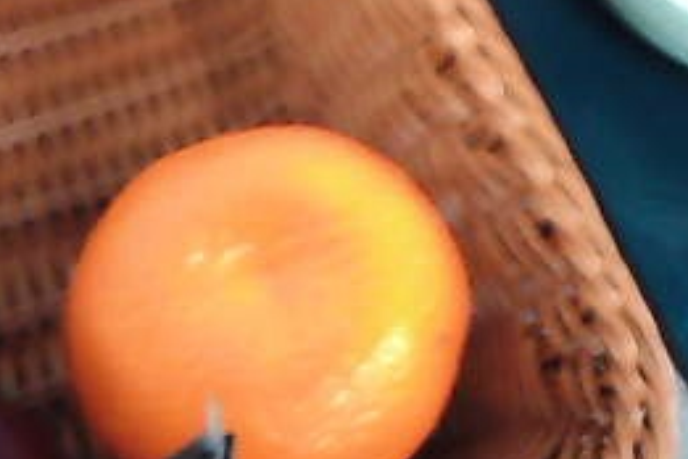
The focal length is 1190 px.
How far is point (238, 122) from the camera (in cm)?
29.7
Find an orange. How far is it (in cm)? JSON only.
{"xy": [270, 273], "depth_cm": 21.8}
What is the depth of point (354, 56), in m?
0.283
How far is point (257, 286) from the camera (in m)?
0.216
